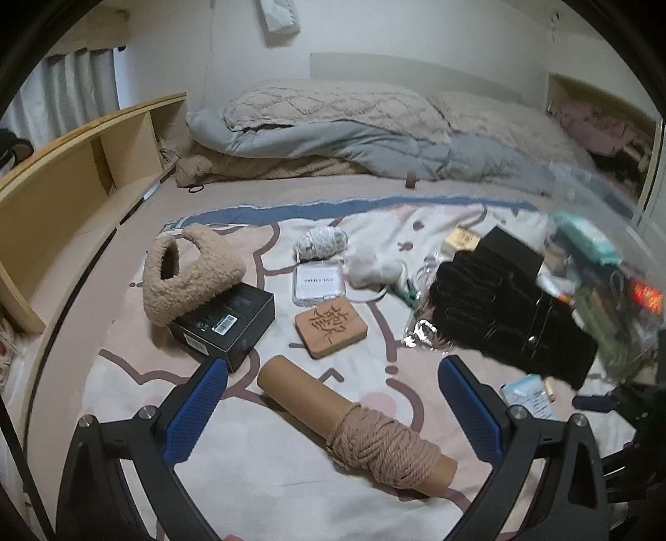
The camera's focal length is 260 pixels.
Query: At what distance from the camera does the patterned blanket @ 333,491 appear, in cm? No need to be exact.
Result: about 17 cm
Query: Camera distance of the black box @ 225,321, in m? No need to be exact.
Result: about 0.26 m
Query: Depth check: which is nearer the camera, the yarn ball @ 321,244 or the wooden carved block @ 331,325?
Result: the wooden carved block
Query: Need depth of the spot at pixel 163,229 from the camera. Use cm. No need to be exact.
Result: about 47 cm
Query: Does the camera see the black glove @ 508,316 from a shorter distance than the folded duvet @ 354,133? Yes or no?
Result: yes
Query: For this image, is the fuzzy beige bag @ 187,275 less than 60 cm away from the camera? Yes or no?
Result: yes
